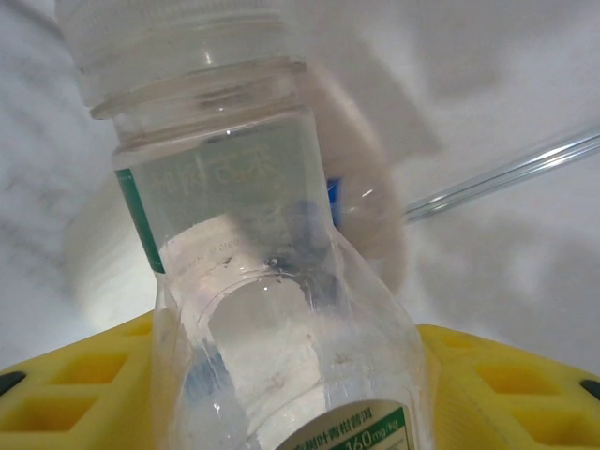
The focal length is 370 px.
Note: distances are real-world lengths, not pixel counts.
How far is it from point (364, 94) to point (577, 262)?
476 mm

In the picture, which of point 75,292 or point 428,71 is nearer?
point 75,292

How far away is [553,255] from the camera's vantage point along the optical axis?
2.189 ft

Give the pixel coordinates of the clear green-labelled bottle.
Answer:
[253,281]

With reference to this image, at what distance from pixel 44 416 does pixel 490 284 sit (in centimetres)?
79.5

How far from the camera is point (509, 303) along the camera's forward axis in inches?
27.08

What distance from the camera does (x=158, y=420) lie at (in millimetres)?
67

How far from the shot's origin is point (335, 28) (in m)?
0.508

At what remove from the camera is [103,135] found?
0.499 m

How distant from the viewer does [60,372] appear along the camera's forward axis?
0.065 metres

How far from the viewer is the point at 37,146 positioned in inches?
17.00

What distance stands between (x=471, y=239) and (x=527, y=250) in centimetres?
11.3

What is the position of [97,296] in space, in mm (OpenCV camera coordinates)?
(-201, 73, 364)

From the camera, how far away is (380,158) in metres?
0.417

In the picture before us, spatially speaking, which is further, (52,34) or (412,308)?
(412,308)

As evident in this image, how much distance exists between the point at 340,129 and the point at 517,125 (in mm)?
434

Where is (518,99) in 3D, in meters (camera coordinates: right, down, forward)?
(0.372, -0.209, 0.614)
